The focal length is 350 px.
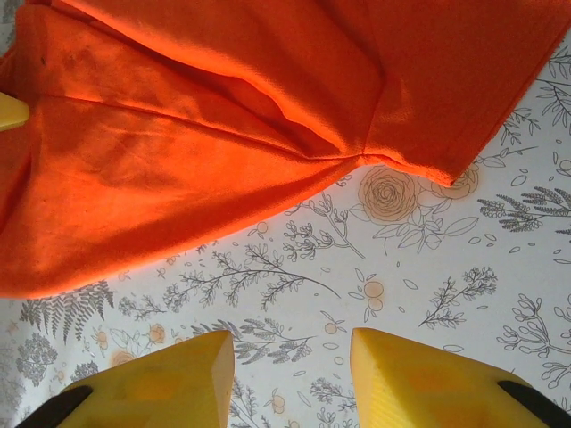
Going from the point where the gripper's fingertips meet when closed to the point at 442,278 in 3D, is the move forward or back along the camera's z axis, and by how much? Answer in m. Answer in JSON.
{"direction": "forward", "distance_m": 0.124}

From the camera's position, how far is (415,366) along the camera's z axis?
0.070 meters

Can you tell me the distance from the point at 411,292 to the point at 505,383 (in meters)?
0.168

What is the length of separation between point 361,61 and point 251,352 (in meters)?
0.226

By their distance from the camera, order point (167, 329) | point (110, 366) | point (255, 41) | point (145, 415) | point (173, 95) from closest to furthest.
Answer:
point (145, 415)
point (255, 41)
point (173, 95)
point (167, 329)
point (110, 366)

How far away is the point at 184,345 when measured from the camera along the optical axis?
0.268 feet

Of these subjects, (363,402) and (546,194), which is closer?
(363,402)

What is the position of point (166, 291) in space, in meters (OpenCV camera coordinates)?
(-0.108, 0.069, 0.308)

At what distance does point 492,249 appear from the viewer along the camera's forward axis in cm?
20.6

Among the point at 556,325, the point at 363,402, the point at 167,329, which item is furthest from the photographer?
the point at 167,329

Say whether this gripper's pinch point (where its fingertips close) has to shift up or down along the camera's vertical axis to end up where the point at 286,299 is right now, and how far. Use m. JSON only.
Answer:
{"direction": "down", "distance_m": 0.028}

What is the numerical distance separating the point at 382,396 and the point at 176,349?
0.149 ft

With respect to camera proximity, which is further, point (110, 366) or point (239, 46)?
point (110, 366)

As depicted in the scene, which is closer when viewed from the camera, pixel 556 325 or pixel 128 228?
pixel 556 325

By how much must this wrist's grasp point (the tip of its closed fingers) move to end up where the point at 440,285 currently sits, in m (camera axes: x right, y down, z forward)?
(0.094, 0.010, 0.124)

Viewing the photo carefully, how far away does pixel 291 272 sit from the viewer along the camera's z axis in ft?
0.848

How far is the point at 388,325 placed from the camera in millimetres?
230

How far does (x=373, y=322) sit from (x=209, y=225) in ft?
0.471

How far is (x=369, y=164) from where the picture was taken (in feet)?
0.760

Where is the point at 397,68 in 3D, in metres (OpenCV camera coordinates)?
(0.068, -0.091, 0.216)

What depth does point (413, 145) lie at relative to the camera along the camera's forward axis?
20.3 centimetres

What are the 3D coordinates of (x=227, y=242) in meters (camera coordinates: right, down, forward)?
(-0.049, 0.023, 0.282)

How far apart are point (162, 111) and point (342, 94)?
14.2cm

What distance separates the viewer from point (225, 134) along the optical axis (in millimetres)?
255

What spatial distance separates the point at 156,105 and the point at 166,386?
247 mm

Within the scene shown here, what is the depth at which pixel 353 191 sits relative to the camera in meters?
0.240

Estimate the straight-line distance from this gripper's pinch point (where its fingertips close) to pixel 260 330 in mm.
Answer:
186
